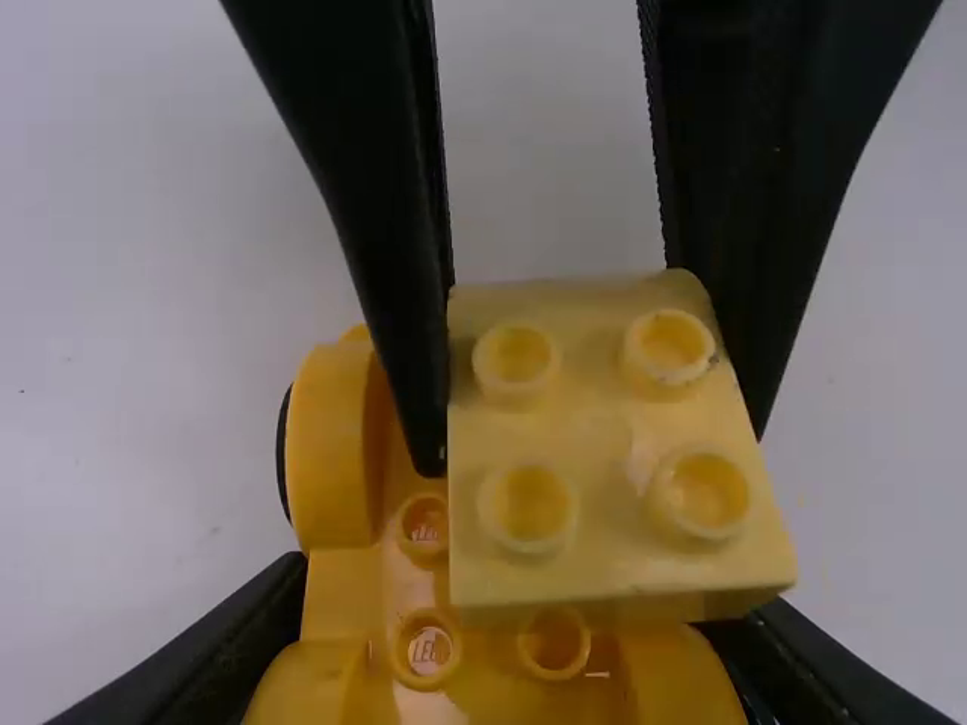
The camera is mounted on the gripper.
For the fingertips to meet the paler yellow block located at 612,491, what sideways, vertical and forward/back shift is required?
1.1 cm right, 3.5 cm up, 2.2 cm back
